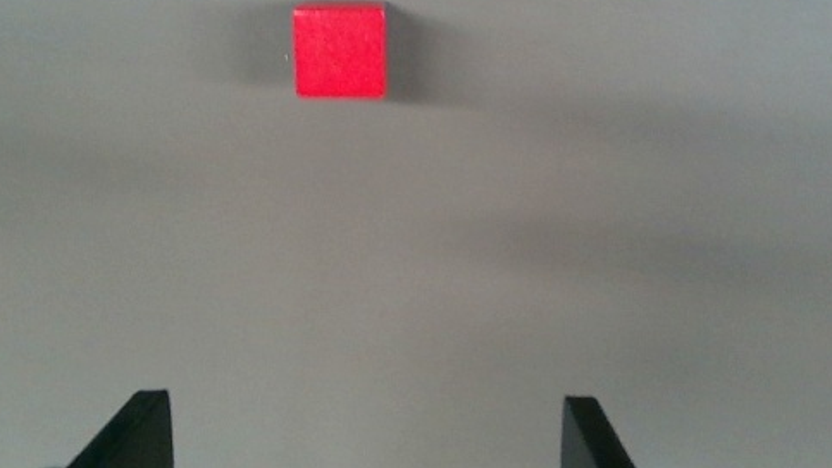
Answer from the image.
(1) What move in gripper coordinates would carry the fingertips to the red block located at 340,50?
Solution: left 0.030m, up 0.101m, forward 0.220m
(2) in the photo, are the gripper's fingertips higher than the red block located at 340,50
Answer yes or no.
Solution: no
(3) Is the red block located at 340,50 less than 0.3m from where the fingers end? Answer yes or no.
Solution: yes
